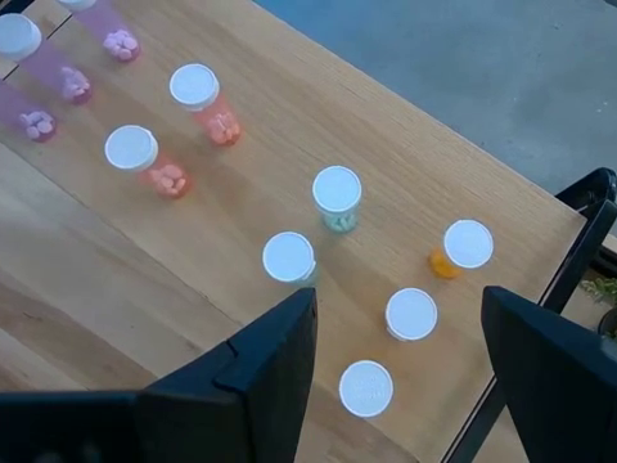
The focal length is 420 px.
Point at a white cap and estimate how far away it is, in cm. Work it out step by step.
Location: (131, 145)
Edge pixels: (104, 148), (157, 148)
Apparent size = 157 - 104 = 53 px
True size ≈ 2.9 cm
Distance = focal length × true size / apparent size = 420 × 2.9 / 53 = 23.0 cm
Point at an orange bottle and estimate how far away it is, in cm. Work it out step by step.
Location: (197, 94)
Edge pixels: (193, 117), (221, 92)
Apparent size = √((221 - 193)² + (117 - 92)²) = 38 px
True size ≈ 2.3 cm
Distance = focal length × true size / apparent size = 420 × 2.3 / 38 = 25.4 cm
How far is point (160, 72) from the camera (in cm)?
30.0
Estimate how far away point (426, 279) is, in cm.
27.8
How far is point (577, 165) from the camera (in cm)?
138.8
